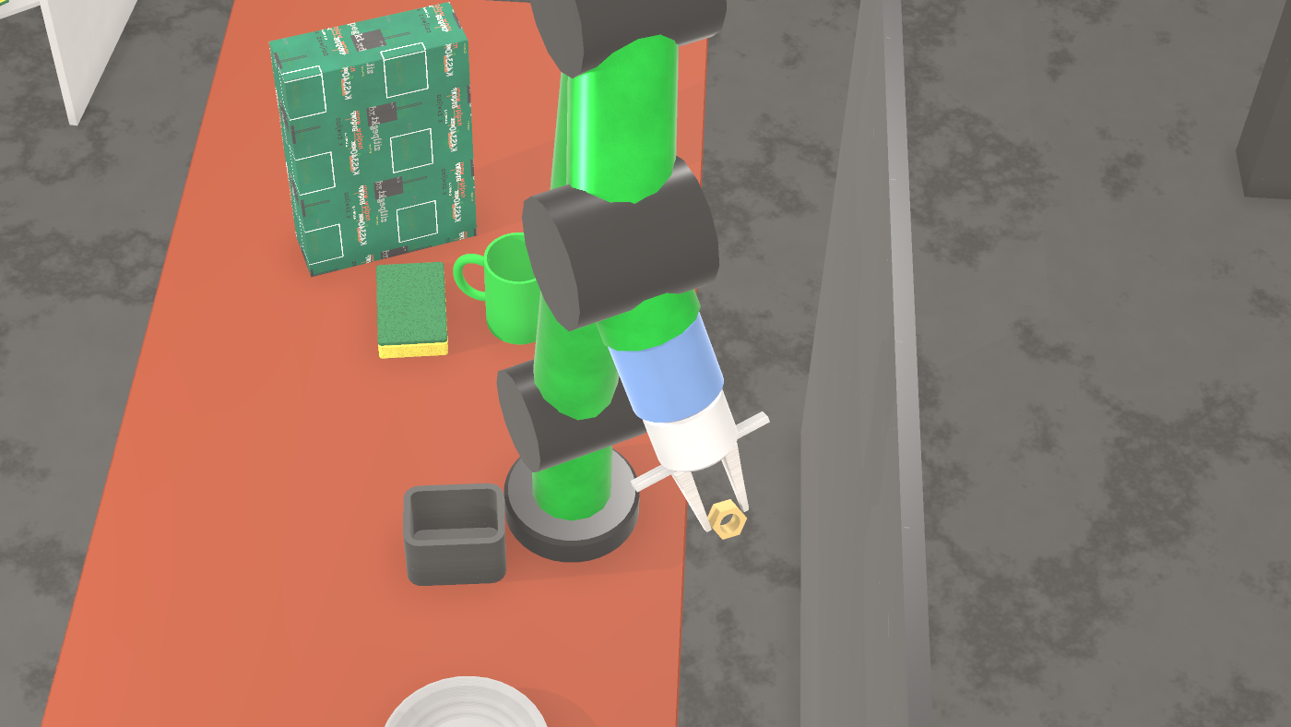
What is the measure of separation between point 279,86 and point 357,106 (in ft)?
0.258

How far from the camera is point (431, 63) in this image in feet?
6.940

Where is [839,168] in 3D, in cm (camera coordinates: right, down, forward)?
(25.2, -25.4, 275.1)

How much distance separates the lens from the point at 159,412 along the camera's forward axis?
2.155 metres

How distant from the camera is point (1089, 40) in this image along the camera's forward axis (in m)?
3.816

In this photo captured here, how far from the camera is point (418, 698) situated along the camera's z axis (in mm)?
1927

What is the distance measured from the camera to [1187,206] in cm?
355.2

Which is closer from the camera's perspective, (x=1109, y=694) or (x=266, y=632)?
(x=266, y=632)

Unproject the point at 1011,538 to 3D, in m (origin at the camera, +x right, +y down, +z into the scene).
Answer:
(0.536, 0.256, 3.100)

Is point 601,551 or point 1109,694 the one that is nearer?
point 601,551

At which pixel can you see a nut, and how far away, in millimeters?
(731, 526), 1663 millimeters

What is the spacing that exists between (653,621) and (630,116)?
684 mm

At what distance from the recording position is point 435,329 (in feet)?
7.225

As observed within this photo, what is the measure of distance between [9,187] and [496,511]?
176.8cm

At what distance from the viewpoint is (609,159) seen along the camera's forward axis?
147.3 centimetres

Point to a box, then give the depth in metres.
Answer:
(377, 137), 2.163 metres

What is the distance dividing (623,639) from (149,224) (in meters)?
1.727

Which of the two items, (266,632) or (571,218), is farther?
(266,632)

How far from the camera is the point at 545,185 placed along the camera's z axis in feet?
7.810
